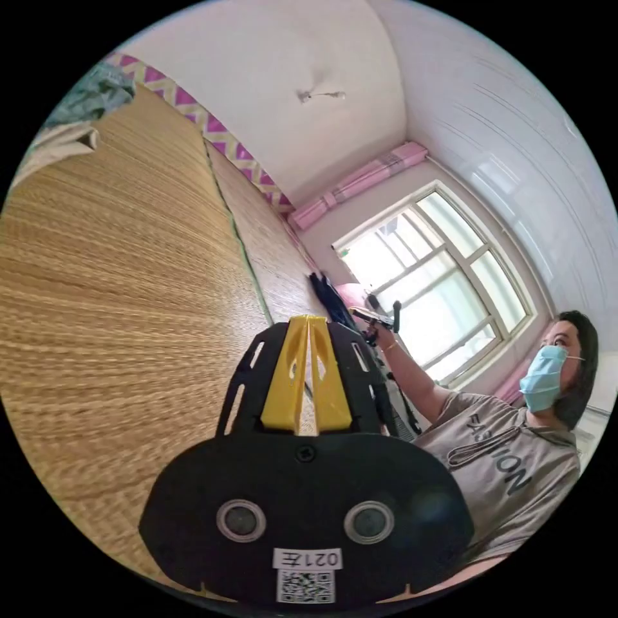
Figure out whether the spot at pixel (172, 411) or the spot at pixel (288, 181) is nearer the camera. spot at pixel (172, 411)
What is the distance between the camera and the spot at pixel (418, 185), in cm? 228
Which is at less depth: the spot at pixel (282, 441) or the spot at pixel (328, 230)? spot at pixel (282, 441)
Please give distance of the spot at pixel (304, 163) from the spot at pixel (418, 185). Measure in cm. 192
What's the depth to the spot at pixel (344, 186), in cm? 248
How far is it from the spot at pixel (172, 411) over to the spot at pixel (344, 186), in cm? 327
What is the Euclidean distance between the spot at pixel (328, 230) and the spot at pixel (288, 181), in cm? 103
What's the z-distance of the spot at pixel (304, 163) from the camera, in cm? 219
